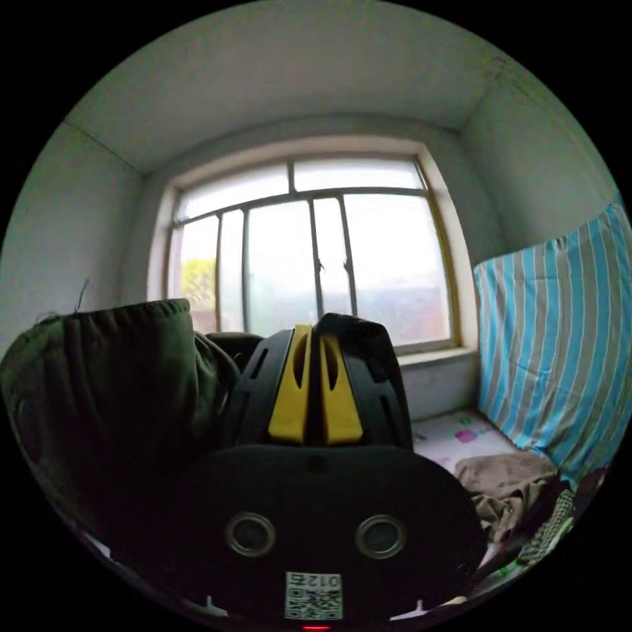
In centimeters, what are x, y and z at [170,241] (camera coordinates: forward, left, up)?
(128.4, 137.2, 73.4)

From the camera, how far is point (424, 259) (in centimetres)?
111.9

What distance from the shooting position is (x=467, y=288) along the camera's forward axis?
0.947m

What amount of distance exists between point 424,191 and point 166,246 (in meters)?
2.254

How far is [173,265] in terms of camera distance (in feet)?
4.303

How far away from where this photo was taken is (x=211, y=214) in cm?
123.6

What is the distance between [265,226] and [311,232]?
1.155ft

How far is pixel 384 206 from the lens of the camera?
112.8 cm

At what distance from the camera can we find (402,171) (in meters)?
1.103

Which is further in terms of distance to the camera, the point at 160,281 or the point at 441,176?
the point at 160,281

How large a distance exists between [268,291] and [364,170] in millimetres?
1202

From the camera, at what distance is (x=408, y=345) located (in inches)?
43.68

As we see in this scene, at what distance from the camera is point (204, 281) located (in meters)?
1.282

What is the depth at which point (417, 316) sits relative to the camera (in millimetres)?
1132

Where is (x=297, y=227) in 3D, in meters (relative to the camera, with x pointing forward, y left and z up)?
(1.185, 0.141, 0.649)

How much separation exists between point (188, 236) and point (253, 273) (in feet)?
2.639

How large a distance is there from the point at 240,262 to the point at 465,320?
162.6 centimetres

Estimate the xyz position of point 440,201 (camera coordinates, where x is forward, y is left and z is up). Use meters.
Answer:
(0.994, -0.894, 0.864)

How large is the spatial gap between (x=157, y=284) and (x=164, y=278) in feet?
0.345
